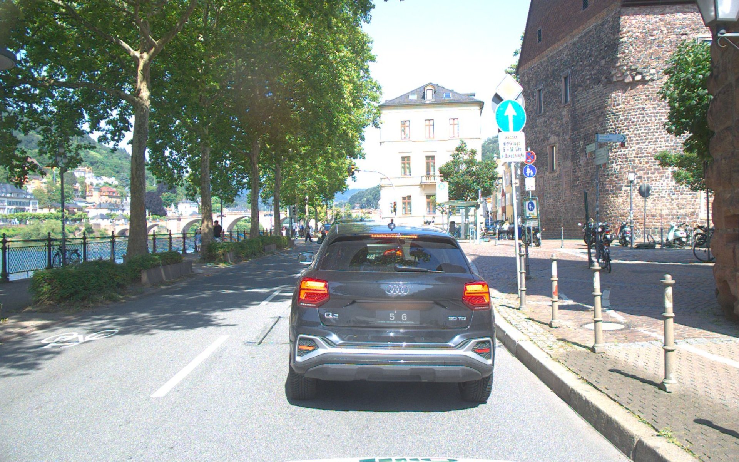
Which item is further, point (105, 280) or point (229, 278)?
point (229, 278)

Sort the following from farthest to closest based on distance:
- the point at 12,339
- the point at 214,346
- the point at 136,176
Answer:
the point at 136,176 > the point at 12,339 > the point at 214,346

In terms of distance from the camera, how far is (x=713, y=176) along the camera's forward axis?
798cm

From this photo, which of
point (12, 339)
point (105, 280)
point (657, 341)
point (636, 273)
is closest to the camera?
point (657, 341)

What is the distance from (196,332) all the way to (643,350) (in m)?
5.97

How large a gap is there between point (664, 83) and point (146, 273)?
16.6 m

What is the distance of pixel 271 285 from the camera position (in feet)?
50.9

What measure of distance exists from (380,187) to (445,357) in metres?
64.9

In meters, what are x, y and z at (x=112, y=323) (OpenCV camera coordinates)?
(-4.43, 1.54, 10.47)

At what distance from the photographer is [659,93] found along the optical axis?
65.2ft

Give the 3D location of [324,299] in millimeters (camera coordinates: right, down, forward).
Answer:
(-409, 550, 4952)

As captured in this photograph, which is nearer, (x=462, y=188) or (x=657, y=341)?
(x=657, y=341)

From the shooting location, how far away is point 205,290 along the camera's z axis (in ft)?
51.5

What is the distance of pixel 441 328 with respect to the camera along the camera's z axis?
491cm

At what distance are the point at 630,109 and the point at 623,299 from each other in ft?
106

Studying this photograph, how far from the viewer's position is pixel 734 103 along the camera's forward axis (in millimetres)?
7439

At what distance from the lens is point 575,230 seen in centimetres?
4524

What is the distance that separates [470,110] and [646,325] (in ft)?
205

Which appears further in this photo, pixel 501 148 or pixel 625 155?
pixel 625 155

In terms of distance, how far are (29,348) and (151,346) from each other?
1.80 meters

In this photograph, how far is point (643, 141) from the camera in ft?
127

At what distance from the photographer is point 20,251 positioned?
18.1 meters

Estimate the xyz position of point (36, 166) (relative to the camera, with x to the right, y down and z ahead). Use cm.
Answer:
(-1174, -202, 2150)
